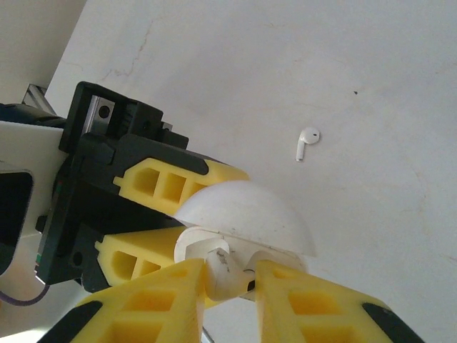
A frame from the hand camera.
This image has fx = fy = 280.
**Question:** Is my end effector aligned on the white earbud inside 4 centimetres?
**Answer:** No.

**Question:** Robot, how far forward along the approach axis is the white earbud from your fingertips?
**Answer:** 17.2 centimetres.

